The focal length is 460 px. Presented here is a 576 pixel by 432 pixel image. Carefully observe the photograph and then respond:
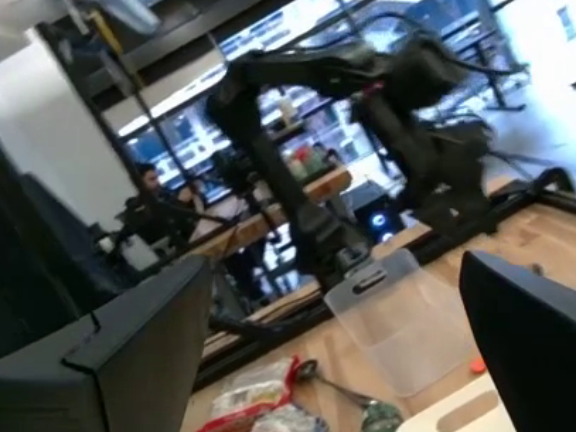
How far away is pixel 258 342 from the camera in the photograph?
800mm

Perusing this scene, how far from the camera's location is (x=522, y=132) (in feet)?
12.923

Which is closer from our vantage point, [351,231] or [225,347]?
[351,231]

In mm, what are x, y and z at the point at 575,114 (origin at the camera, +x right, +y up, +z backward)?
(2356, 834, -3650)

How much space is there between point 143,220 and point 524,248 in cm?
238.3

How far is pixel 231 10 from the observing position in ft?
14.120

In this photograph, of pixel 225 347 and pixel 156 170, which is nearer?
pixel 225 347

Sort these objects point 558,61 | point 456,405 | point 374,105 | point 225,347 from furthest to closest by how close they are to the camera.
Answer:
point 558,61
point 225,347
point 374,105
point 456,405

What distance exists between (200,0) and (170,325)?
475.7 centimetres

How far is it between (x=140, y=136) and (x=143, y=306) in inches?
153.83

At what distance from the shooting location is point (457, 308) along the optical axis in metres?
0.622

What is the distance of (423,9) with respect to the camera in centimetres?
437.7

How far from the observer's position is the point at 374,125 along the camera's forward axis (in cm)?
51.5

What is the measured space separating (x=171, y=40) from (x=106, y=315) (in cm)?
470.2

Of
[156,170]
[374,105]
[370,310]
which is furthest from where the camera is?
[156,170]

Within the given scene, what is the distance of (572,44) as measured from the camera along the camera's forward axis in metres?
4.319

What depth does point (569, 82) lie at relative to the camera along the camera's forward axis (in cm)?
436.2

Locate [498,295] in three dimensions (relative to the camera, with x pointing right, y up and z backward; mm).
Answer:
(44, -17, -96)

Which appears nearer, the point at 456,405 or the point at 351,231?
the point at 456,405

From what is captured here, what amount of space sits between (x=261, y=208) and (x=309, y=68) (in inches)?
50.33

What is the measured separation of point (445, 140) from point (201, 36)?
4294 mm

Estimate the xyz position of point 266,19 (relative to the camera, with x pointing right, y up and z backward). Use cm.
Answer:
(-20.0, 188.2, -435.7)

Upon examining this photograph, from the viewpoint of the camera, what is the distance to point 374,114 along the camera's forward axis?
0.510 meters
